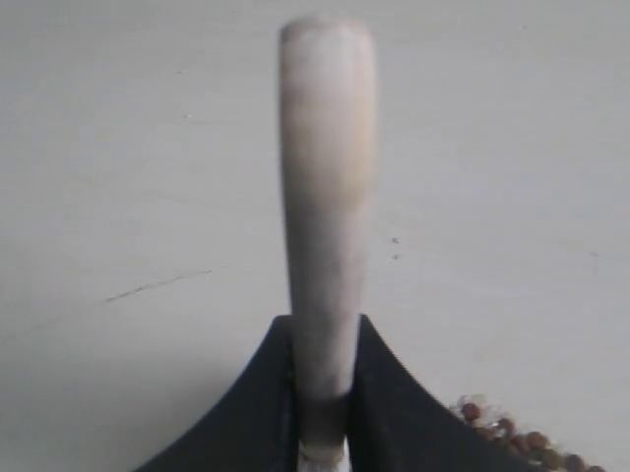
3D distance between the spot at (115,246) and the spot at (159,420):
11.7cm
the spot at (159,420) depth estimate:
24.1cm
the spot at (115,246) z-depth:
30.8cm
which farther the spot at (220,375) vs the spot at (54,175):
The spot at (54,175)
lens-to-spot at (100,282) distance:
29.3cm
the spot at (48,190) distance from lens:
34.5cm
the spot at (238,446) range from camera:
6.7cm
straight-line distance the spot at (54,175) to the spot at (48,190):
1.4cm
